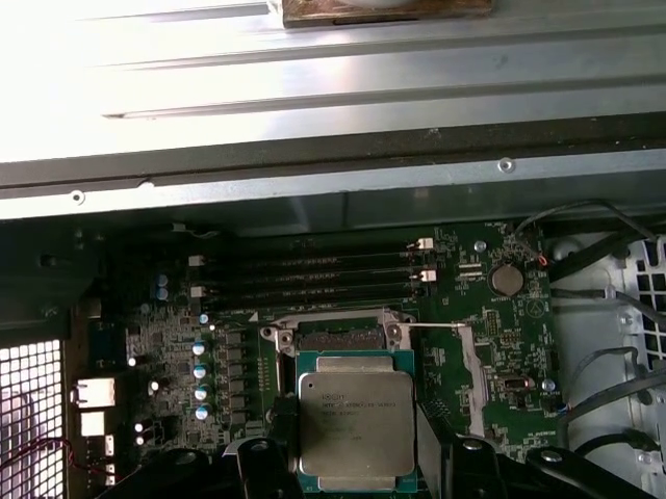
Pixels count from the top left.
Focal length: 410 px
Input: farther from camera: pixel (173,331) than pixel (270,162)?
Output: yes
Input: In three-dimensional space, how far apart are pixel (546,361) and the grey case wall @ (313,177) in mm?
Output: Around 222 mm, point to point.
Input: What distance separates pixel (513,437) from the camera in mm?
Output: That's 265 mm.
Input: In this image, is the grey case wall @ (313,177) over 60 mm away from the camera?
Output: yes
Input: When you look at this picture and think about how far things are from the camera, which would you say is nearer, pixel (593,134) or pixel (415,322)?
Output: Pixel (593,134), I think.
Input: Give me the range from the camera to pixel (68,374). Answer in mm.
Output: The camera is 242 mm from pixel (68,374).
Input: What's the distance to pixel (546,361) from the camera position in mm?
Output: About 268 mm.
